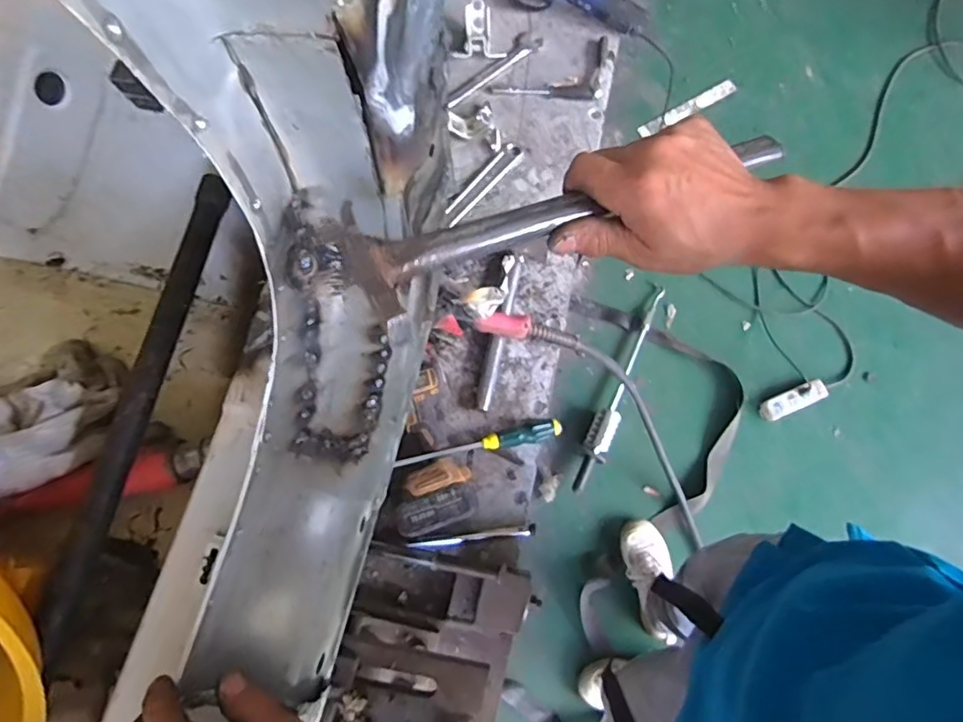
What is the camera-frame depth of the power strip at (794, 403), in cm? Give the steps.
Edge pixels: (760, 415), (825, 386)
Physical size across the view ~ 19.1 cm
Size in the image = sqrt((825 - 760)**2 + (415 - 386)**2) = 71 px
Focal length ~ 550 px
Distance = focal length * physical size / size in the image = 550 * 19.1 / 71 = 148.0 cm
